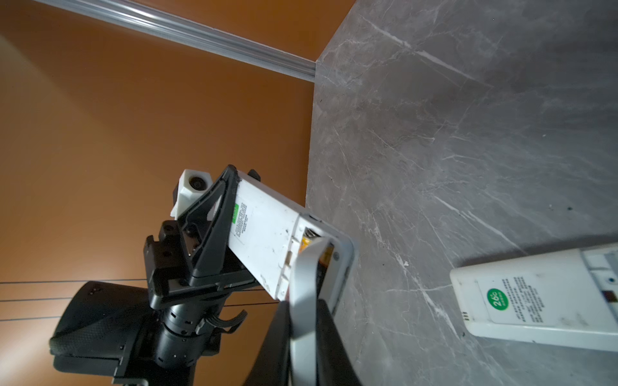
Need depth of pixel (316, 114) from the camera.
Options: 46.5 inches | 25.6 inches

25.6 inches

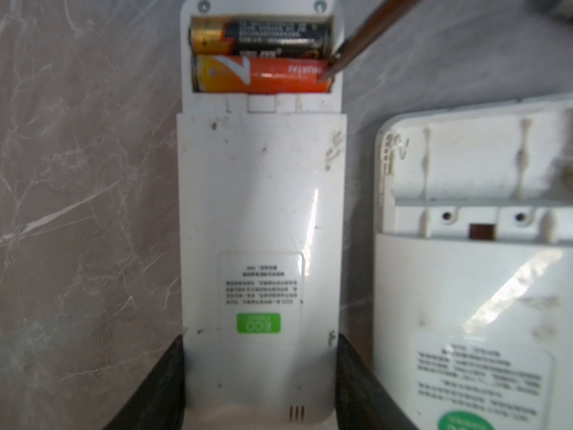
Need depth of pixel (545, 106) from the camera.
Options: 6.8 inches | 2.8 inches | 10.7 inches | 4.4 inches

2.8 inches

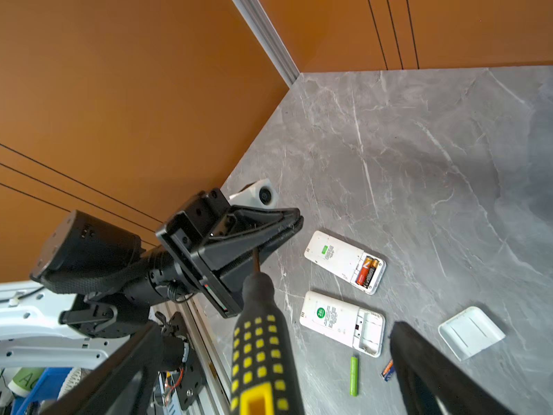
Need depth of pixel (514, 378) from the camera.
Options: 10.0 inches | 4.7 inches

10.0 inches

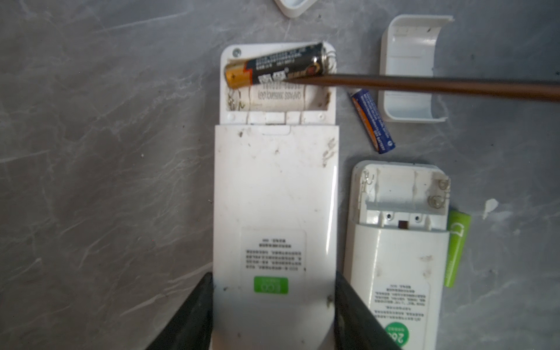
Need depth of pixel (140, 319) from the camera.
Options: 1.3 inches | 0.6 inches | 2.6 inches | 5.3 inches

5.3 inches

